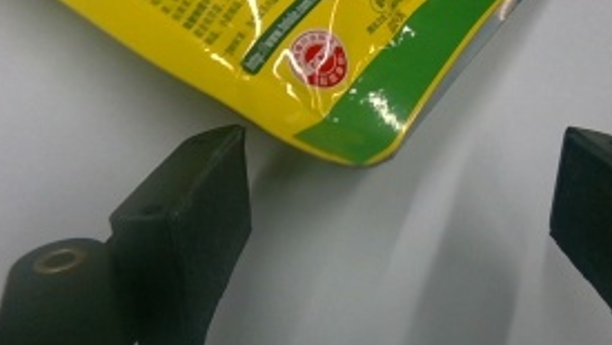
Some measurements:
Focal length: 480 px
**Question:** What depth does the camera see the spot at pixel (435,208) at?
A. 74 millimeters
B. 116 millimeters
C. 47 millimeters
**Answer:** B. 116 millimeters

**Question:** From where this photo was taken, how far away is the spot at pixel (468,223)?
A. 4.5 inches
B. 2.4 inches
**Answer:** A. 4.5 inches

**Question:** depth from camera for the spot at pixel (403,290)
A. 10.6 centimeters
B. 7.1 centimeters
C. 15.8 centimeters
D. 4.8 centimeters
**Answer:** A. 10.6 centimeters

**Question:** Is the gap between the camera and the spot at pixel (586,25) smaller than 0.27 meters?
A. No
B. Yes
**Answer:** B. Yes

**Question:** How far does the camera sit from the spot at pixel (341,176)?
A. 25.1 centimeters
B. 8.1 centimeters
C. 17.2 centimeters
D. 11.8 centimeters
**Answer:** D. 11.8 centimeters

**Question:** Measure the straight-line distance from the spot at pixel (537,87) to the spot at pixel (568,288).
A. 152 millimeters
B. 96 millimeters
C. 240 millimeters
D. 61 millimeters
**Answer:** D. 61 millimeters

